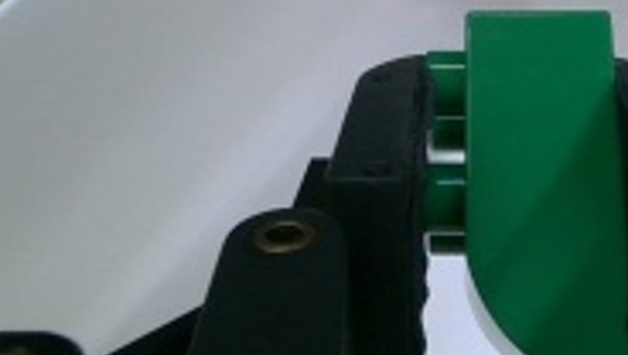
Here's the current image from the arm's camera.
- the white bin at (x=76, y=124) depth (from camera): 203 mm.
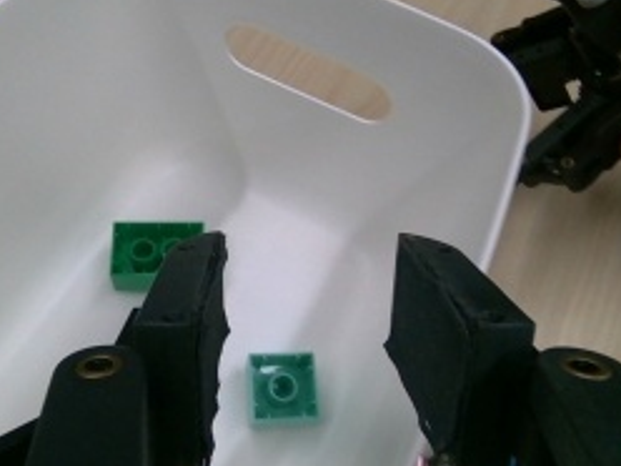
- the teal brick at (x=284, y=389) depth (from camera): 254 mm.
